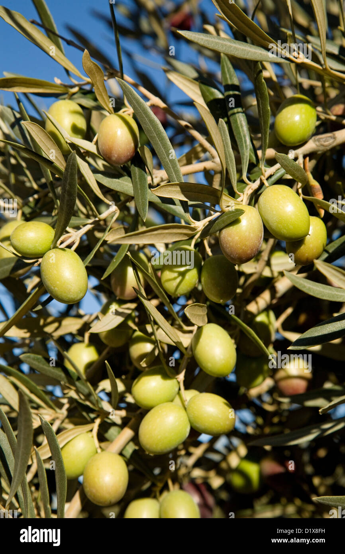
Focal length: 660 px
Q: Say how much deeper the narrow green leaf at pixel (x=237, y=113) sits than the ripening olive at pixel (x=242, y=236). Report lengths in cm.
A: 4.6
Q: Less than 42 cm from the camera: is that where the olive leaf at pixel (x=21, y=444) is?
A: yes
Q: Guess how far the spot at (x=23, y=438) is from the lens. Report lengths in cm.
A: 27.1
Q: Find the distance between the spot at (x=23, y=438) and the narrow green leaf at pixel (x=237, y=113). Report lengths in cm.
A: 16.3
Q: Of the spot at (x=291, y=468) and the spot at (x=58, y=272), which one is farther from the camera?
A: spot at (x=291, y=468)
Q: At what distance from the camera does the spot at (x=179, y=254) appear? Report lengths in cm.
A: 26.5
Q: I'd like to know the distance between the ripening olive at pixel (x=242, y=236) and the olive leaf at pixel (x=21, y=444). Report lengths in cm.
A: 12.6
